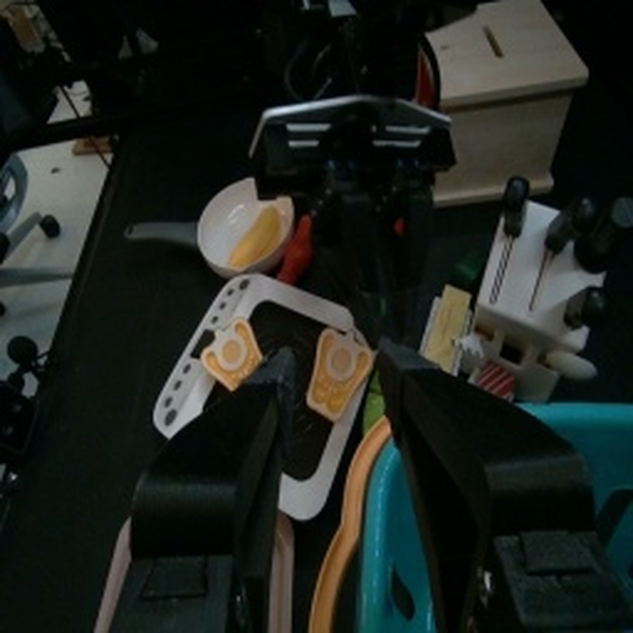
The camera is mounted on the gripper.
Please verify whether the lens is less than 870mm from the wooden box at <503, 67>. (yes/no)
yes
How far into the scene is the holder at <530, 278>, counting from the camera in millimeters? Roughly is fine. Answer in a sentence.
It's 266mm away.
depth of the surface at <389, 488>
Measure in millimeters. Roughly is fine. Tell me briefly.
Close to 203mm.
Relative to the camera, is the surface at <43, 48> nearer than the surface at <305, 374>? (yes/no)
no
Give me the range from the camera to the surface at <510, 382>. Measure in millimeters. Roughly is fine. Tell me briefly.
Roughly 311mm from the viewpoint.
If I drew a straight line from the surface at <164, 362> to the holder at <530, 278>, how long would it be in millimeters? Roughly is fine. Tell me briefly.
Around 340mm.
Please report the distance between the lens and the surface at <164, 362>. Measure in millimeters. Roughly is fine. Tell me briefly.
Estimated at 404mm.
